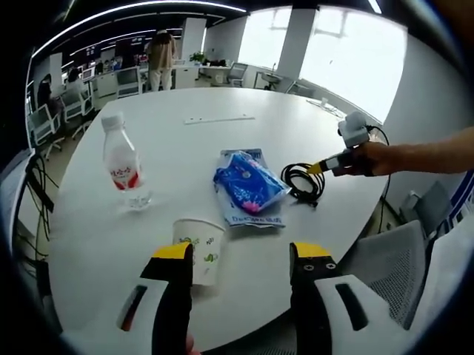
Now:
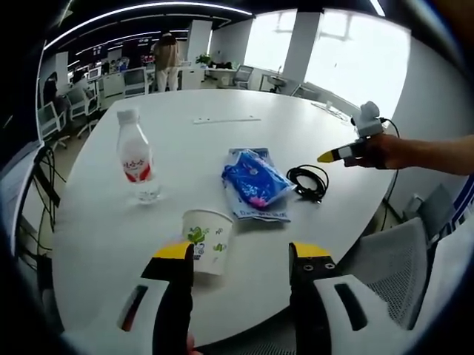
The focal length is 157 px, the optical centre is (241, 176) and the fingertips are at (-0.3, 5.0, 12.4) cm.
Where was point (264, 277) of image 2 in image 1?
[259, 285]
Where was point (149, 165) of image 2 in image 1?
[136, 172]
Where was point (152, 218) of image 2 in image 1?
[143, 225]
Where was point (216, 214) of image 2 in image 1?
[206, 223]
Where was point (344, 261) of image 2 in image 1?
[342, 264]
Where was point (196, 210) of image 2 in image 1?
[185, 219]
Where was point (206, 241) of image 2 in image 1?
[197, 252]
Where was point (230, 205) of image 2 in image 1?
[222, 210]
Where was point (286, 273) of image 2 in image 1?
[286, 274]
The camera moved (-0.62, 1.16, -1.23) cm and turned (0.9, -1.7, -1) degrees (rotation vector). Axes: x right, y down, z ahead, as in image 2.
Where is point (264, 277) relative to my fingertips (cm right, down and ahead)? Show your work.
In image 1: (259, 285)
Lens distortion: too large to triangulate
Depth by eye ~ 19.4 cm
Right of the camera ~ 3.3 cm
Down from the camera ~ 14.9 cm
Offset = (right, down, depth) - fingertips = (3.3, 14.9, 19.4) - (-0.3, 5.0, 12.4) = (3.6, 9.9, 7.0) cm
Is that point where the fingertips would close? no
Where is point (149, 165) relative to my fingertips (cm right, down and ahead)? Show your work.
In image 1: (136, 172)
Lens distortion: too large to triangulate
Depth by eye ~ 20.6 cm
Right of the camera ~ -13.9 cm
Down from the camera ~ -1.7 cm
Offset = (right, down, depth) - fingertips = (-13.9, -1.7, 20.6) - (-0.3, 5.0, 12.4) = (-13.6, -6.7, 8.2) cm
Is that point where the fingertips would close? no
